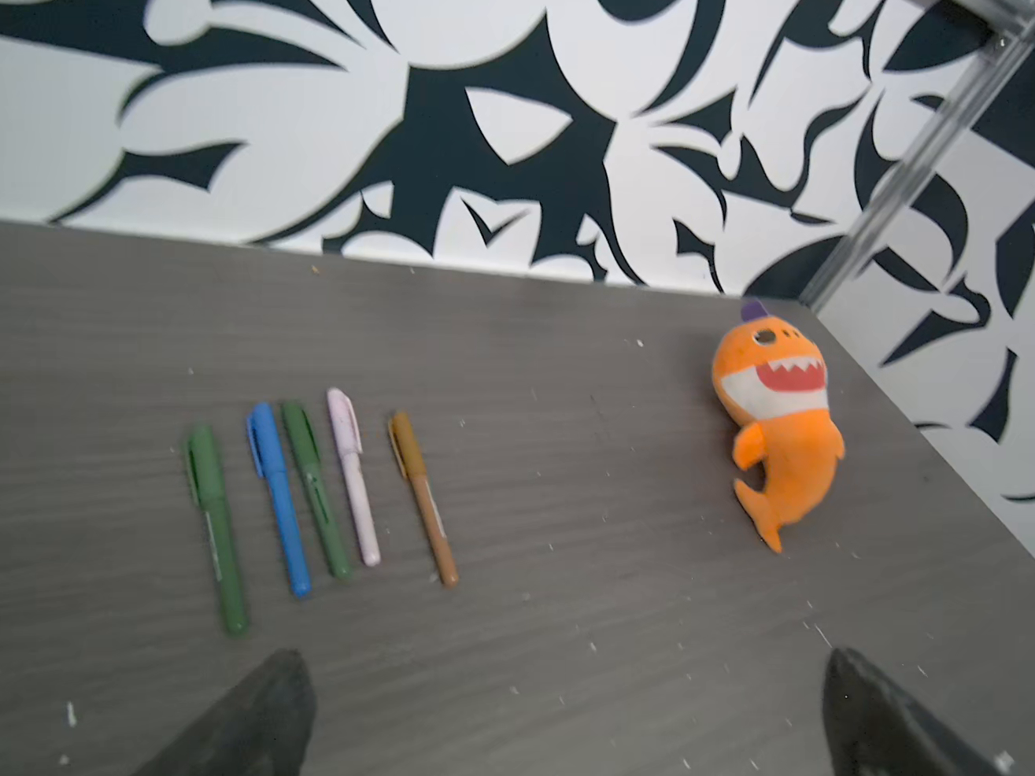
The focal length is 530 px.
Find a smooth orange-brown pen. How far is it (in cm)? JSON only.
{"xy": [406, 446], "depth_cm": 40.4}
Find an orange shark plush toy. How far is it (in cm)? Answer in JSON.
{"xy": [768, 360], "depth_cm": 53.1}
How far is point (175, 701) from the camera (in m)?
0.265
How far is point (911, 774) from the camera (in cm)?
7.2
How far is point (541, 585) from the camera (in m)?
0.376
